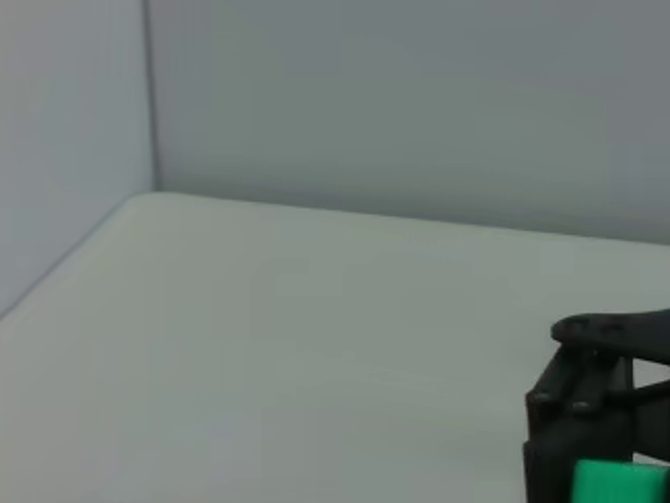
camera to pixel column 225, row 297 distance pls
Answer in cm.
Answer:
70.4 centimeters
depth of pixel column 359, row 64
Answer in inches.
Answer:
31.2 inches
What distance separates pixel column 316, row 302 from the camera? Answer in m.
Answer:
0.702 meters
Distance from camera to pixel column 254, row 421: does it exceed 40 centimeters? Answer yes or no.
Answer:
Yes
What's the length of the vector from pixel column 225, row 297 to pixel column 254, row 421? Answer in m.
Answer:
0.126 meters
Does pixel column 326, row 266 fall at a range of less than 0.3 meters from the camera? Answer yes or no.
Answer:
No
